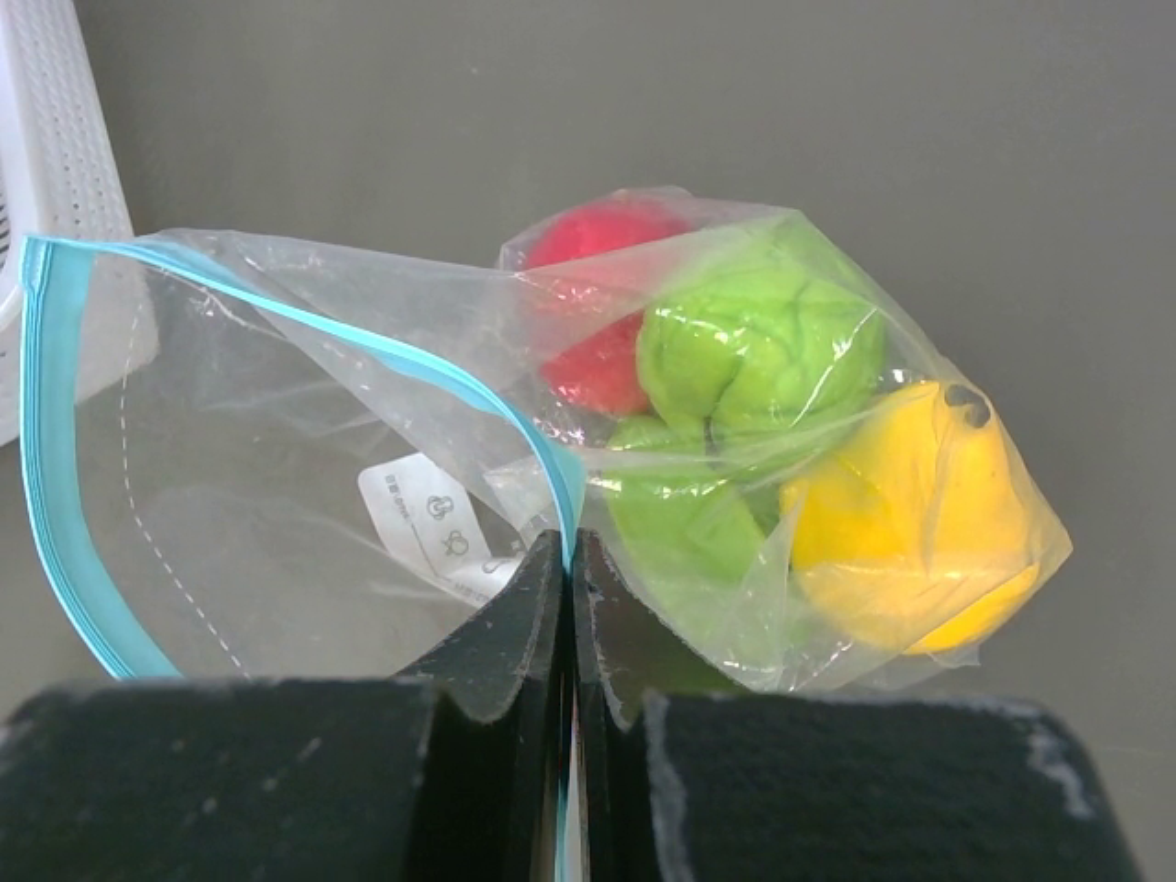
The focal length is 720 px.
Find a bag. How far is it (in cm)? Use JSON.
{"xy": [344, 445], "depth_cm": 33.0}
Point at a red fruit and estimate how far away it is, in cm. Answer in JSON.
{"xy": [590, 375], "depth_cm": 24.3}
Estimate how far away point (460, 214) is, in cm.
34.3
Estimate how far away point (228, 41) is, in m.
0.408
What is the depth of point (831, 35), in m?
0.319
